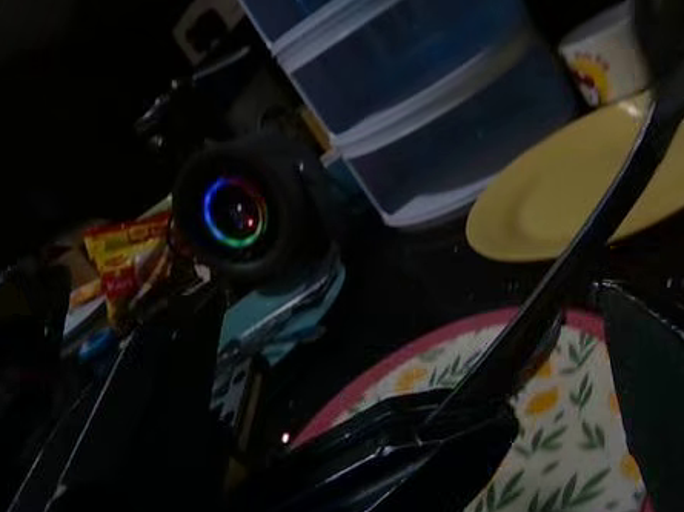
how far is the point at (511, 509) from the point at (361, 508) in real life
14.4 cm.
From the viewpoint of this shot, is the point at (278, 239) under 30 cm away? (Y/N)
N.
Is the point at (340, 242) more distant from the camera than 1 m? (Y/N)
N.
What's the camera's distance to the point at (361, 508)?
12.3 cm.
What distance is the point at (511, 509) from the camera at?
24.5 cm.
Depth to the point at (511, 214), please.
48.3 cm.
